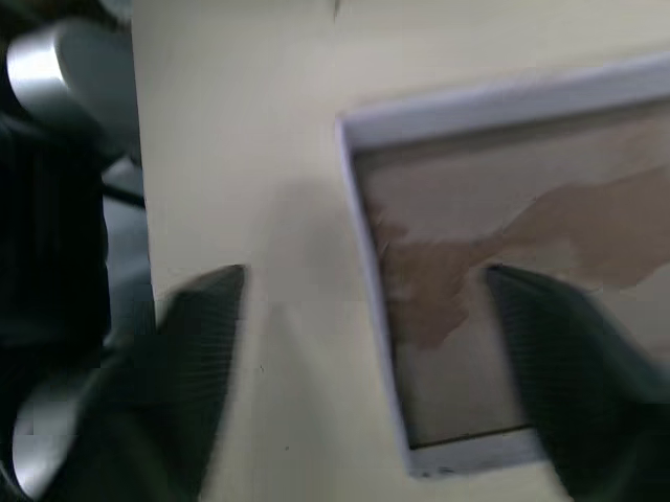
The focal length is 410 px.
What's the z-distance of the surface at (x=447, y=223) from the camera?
Looks like 0.12 m.
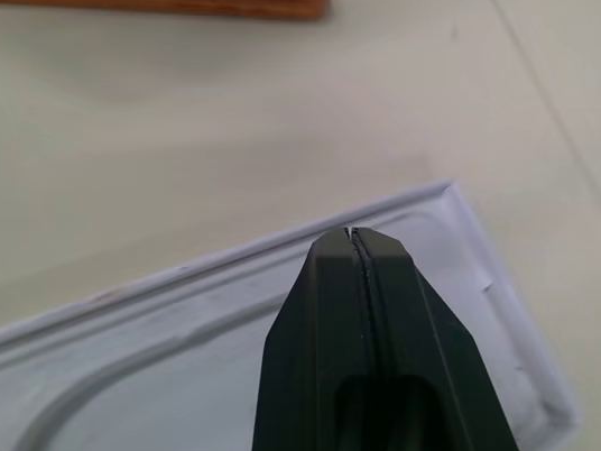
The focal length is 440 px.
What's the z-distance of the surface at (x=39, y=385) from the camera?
Looks like 0.10 m.
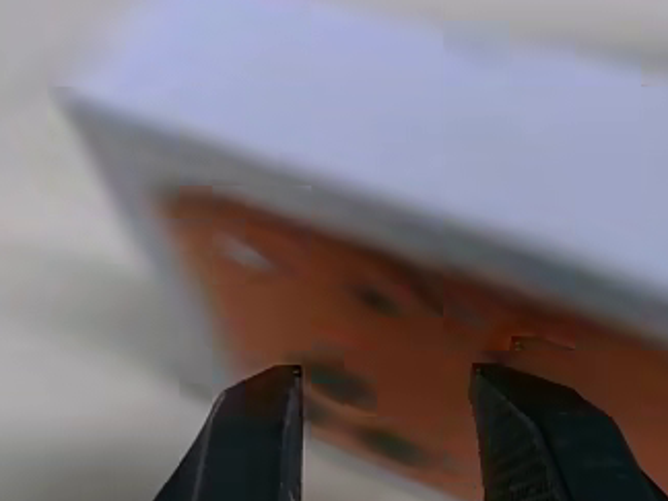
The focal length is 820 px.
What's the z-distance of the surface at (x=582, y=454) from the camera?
Looks like 0.07 m.
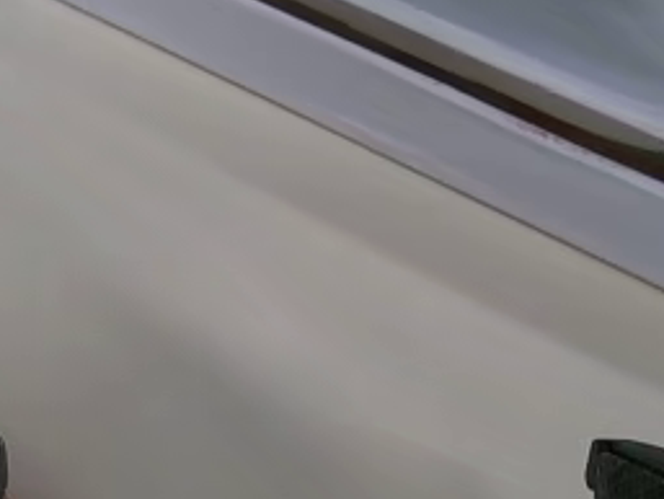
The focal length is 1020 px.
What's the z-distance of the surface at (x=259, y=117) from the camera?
Looks like 0.21 m.
